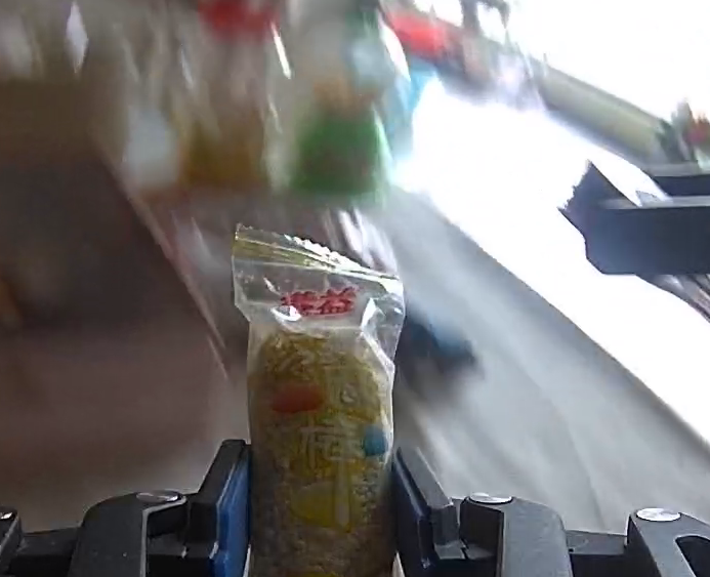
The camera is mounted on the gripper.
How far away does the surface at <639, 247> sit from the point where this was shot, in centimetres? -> 18.7 centimetres.
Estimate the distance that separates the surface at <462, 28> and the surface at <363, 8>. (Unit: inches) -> 82.2 inches.
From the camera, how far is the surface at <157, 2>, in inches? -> 64.1 inches.
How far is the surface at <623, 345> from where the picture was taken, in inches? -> 20.4 inches.
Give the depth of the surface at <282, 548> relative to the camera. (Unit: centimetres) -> 12.1 centimetres.
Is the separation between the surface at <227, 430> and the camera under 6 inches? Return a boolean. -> False
